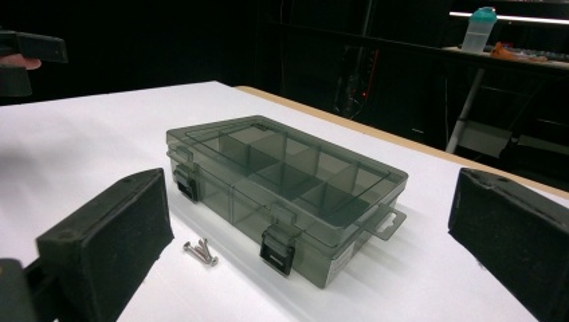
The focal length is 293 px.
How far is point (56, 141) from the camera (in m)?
0.363
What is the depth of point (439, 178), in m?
0.366
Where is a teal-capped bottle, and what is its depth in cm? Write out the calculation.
Location: (481, 31)
Edges: (469, 25), (488, 34)
Span in the image = √((488 − 469)² + (34 − 25)²) = 21 px
Real span ≈ 7.8 cm
Distance = focal length × real span / span in the image = 293 × 7.8 / 21 = 108.8 cm
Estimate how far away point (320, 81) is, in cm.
199.3
